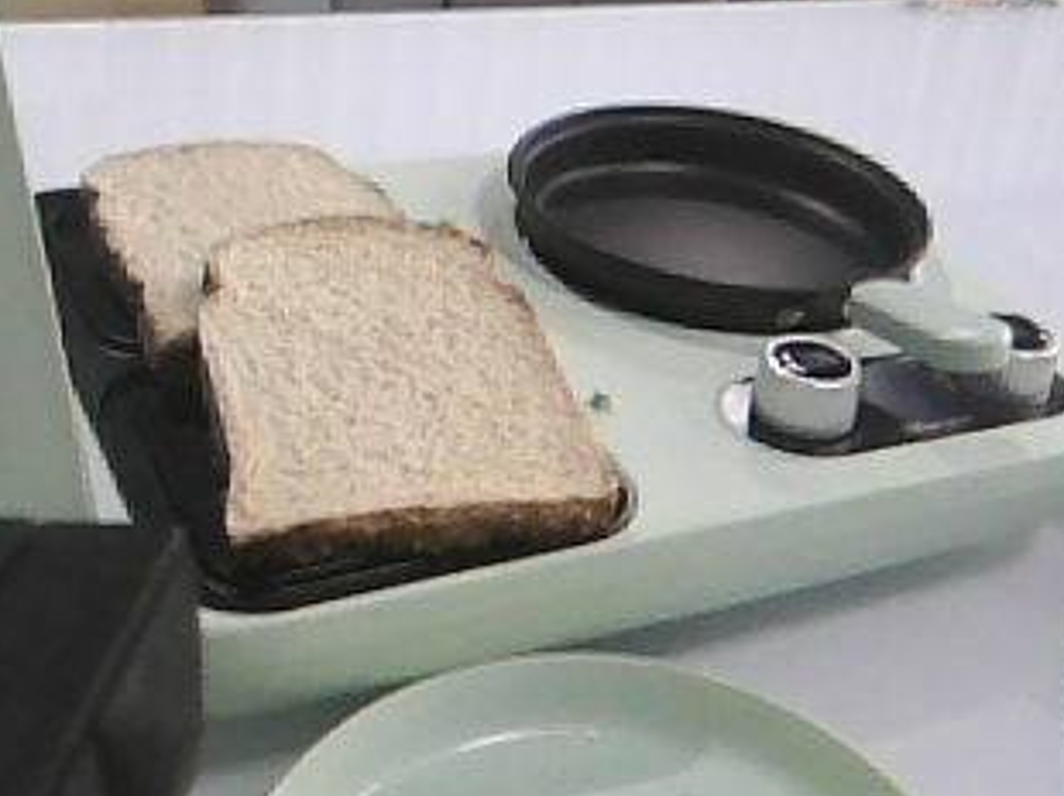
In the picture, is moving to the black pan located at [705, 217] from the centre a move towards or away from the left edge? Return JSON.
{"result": "away from"}
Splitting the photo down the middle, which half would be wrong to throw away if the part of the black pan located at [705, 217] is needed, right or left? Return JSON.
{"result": "right"}
